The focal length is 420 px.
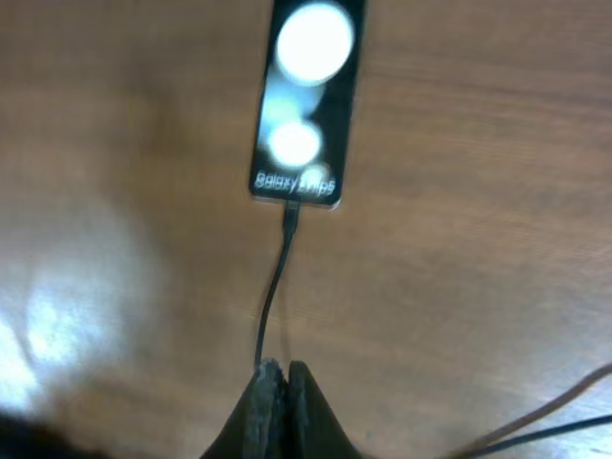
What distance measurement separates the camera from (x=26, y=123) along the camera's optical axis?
36.8cm

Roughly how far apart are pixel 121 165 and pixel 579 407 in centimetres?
37.9

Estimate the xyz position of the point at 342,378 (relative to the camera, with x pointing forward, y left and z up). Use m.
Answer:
(0.302, -0.026, -0.108)

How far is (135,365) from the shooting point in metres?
0.338

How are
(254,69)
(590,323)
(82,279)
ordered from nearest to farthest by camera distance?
(590,323) < (254,69) < (82,279)

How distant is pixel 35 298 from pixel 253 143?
245 millimetres

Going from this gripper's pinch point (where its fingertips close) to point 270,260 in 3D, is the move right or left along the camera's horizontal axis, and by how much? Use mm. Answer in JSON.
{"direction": "left", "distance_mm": 22}

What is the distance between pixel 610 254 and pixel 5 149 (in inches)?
19.39

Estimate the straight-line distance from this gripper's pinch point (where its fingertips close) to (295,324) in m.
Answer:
0.219

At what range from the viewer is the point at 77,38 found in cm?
35.8

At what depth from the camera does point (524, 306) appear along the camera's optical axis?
0.277 m

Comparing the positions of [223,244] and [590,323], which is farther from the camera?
[223,244]

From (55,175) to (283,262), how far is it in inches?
8.88

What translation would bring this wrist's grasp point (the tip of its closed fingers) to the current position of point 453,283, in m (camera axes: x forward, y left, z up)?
(0.192, -0.105, -0.002)

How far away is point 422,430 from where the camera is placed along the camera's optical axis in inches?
11.40

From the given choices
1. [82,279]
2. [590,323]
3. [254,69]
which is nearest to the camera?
[590,323]

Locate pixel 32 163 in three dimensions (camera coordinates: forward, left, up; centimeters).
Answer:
(36.5, 25.1, 6.0)

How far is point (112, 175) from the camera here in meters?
0.346

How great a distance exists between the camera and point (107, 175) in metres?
0.348

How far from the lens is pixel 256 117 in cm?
31.9

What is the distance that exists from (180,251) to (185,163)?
0.235ft

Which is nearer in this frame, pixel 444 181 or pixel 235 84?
pixel 444 181

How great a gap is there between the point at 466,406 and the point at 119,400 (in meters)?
0.273

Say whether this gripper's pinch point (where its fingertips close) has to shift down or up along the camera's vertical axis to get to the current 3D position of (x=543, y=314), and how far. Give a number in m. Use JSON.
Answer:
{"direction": "down", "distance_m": 0.021}

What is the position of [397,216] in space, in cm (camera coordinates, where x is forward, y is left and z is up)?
(29.6, -6.4, 0.9)

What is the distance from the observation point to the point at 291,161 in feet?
1.010

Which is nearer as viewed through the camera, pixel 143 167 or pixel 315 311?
pixel 315 311
